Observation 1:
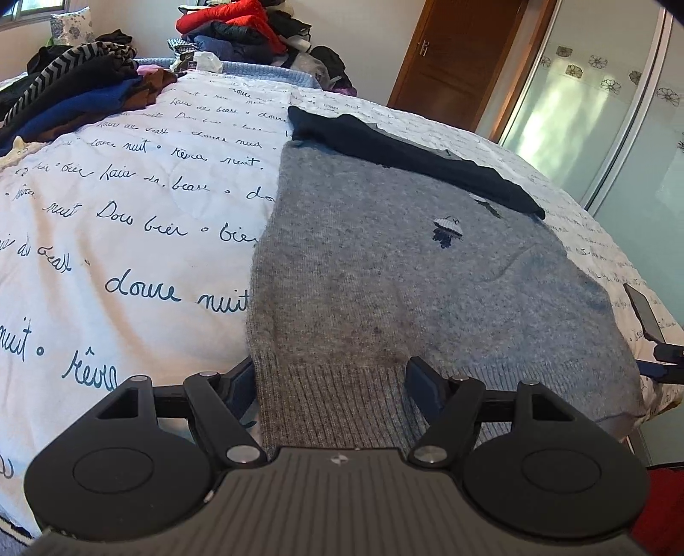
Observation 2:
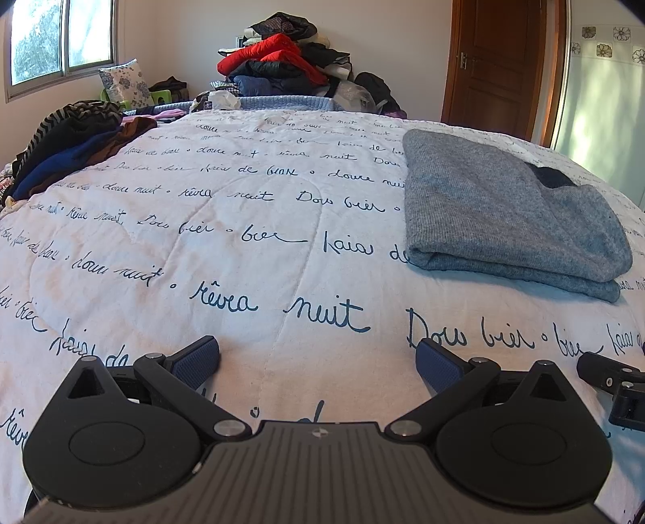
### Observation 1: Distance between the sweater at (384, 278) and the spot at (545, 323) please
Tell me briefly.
Around 15.5 cm, point to point.

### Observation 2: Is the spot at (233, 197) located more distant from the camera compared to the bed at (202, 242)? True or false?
true

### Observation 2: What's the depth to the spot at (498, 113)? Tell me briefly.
Estimated at 200.7 cm.

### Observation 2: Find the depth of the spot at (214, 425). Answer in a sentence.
I'd say 6.1 cm.

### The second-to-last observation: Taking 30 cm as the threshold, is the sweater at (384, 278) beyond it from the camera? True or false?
false

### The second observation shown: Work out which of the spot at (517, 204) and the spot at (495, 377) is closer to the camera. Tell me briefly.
Going with the spot at (495, 377).

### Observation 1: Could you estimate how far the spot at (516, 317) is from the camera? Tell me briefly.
Looks like 22.6 cm.

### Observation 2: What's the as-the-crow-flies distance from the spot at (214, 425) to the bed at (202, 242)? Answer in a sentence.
I get 15.9 cm.

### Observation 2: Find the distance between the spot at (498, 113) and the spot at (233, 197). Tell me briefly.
roughly 271.6 cm

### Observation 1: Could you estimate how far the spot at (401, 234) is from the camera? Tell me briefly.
27.7 cm or so.

